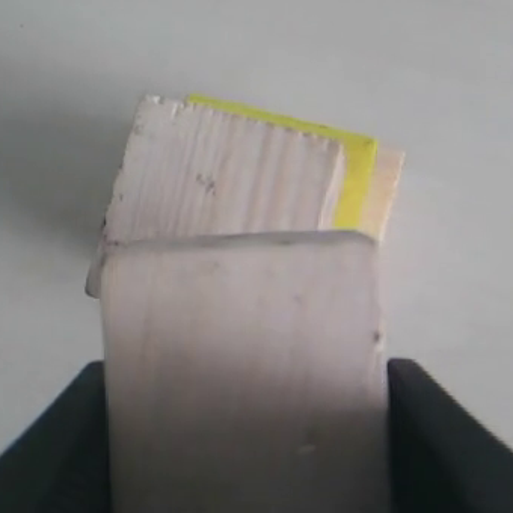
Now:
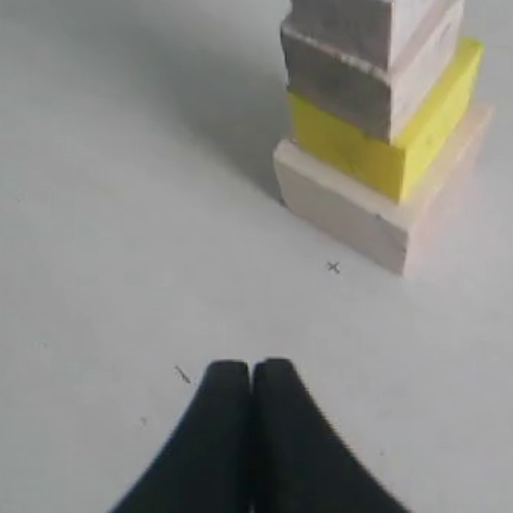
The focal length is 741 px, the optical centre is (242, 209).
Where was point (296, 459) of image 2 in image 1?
on the gripper
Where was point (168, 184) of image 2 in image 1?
[37, 308]
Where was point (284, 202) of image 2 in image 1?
hidden
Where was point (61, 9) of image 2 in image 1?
out of view
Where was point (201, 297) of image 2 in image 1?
hidden
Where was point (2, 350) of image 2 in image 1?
out of view
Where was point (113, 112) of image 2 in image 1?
out of view
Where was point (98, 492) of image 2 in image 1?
out of view
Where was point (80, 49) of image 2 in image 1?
out of view
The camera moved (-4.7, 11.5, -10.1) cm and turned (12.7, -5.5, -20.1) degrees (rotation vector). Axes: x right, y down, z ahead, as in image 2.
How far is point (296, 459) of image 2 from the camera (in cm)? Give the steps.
Match in image 1: it moves with the camera, so can't triangulate
Depth by eye ≈ 8.6 cm
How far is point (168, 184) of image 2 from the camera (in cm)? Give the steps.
Match in image 1: (37, 308)
Lens distortion: small
Corrected for the turn = (37, 308) rotated by (-12.7, 5.5, 20.1) degrees = (53, 407)
Shift in y = 407 - 184 = 223 px
Pixels from centre = 407 - 209 = 198 px
Depth = (focal length × move down - pixels from centre × move ahead) / shift = (741 × 11.5 - 198 × (-10.1)) / 223 = (8521.5 - (-1999.8)) / 223 = 10521.3 / 223 = 47.2 cm
